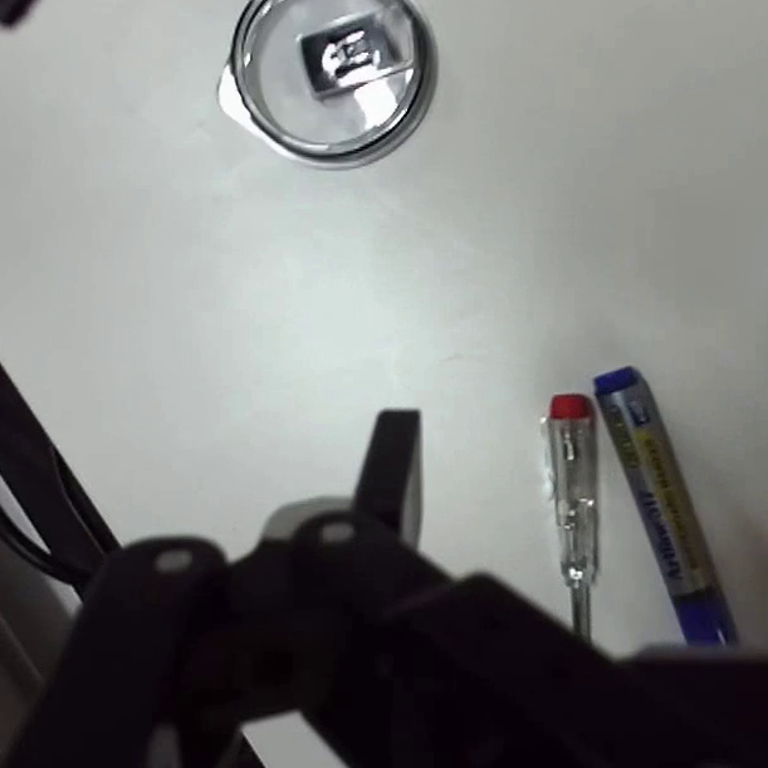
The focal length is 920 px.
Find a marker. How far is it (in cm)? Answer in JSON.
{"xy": [661, 490], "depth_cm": 35.7}
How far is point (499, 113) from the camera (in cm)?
38.0
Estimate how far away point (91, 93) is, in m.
0.39
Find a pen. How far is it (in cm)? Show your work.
Position in the image: (573, 490)
Opposite edges: (564, 394), (592, 619)
Size in pixels = √((592 - 564)² + (619 - 394)²) = 227 px
Actual size ≈ 9.4 cm
Distance from the camera = focal length · actual size / size in pixels = 920 · 9.4 / 227 = 38.1 cm
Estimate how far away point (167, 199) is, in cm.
39.1
